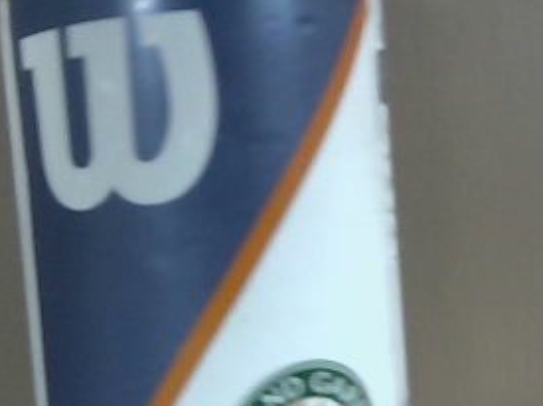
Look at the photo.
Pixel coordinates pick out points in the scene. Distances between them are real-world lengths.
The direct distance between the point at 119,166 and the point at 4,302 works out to 0.082 metres.
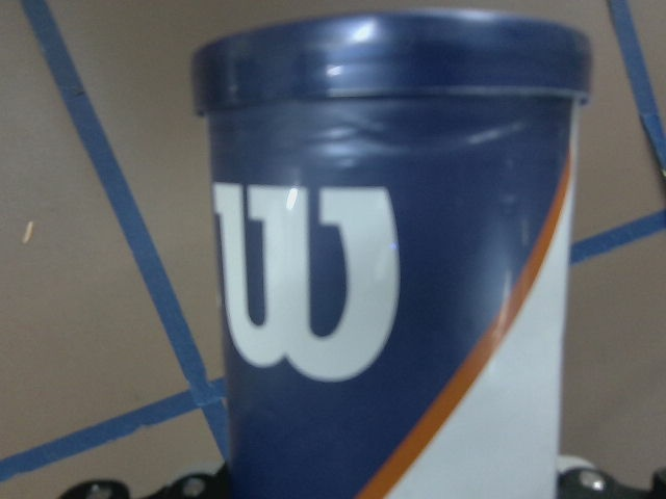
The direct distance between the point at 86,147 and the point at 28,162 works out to 0.025 metres.
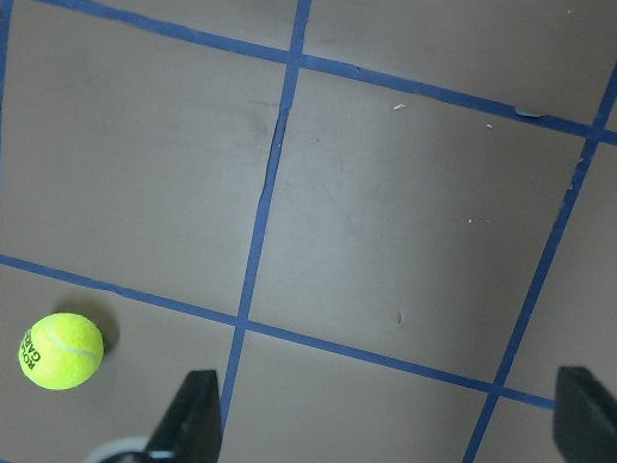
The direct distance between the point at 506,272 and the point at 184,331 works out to 0.294 metres.
